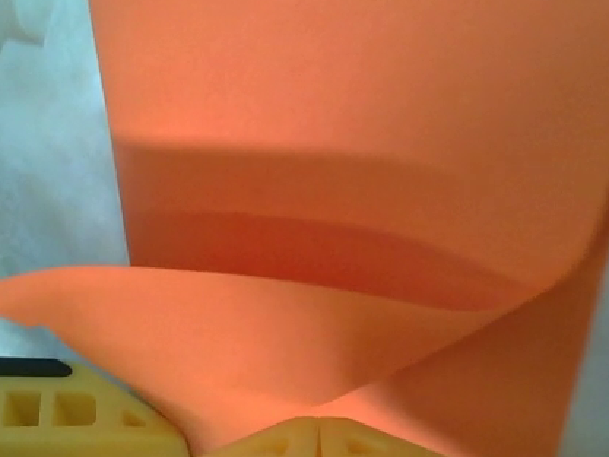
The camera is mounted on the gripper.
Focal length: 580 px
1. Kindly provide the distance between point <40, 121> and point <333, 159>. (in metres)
0.089 m or so.
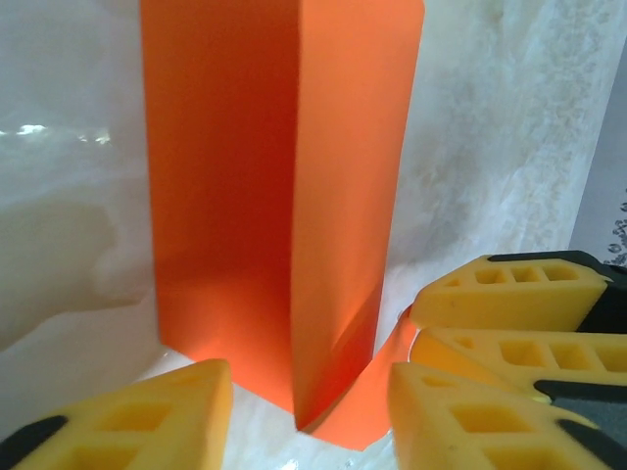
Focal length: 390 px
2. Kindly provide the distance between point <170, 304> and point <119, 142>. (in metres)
0.039 m or so.
